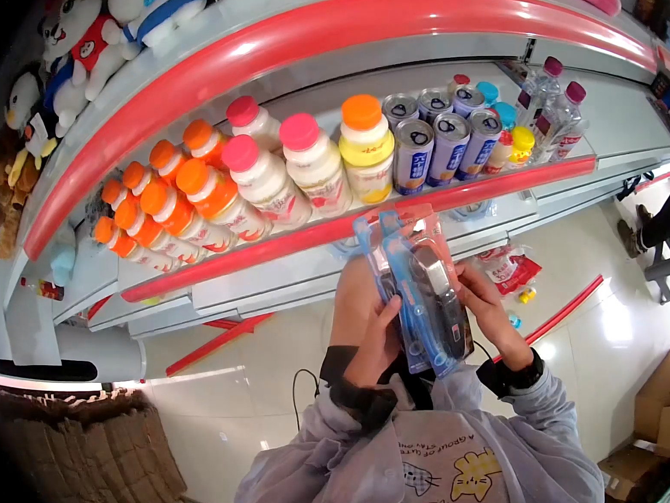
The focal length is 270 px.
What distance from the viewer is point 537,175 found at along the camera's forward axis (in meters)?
0.407

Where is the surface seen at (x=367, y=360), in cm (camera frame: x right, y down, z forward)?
(4.1, 14.5, 33.1)

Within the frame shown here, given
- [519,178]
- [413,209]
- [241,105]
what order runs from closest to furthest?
[241,105] → [413,209] → [519,178]

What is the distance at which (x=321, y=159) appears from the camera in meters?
0.277

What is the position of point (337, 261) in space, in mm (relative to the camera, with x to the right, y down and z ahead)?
(8, 29, 762)

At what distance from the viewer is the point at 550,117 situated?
0.268 m

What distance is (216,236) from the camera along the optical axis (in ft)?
1.297

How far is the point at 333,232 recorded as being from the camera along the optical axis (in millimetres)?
516

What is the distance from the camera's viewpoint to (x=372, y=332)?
12.98 inches

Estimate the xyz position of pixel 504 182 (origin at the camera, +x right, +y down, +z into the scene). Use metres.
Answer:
(0.318, -0.132, 0.417)

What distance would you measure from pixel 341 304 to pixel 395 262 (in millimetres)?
350

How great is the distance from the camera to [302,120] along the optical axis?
24.5 centimetres

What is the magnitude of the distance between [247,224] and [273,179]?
102 mm

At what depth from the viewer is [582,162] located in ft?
1.194

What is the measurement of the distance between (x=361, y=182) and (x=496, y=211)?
1.857 feet

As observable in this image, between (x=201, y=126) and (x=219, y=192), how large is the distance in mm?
91

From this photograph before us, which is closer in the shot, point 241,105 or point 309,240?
point 241,105

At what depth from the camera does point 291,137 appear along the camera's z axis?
24.6 cm

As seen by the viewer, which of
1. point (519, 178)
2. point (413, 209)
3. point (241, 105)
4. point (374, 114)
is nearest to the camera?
point (374, 114)

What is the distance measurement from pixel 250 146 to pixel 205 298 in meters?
0.689

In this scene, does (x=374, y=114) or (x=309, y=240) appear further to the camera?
(x=309, y=240)

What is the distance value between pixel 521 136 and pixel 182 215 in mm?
515

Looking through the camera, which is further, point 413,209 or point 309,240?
point 309,240
